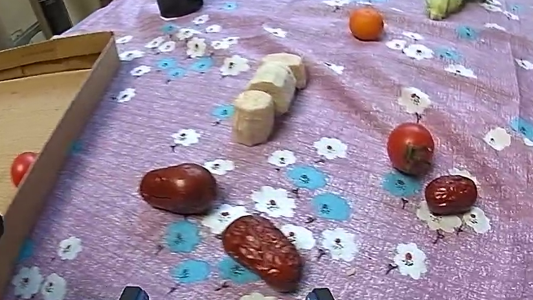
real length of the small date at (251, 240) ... 43 mm
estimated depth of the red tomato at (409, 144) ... 208 mm
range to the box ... 371 mm
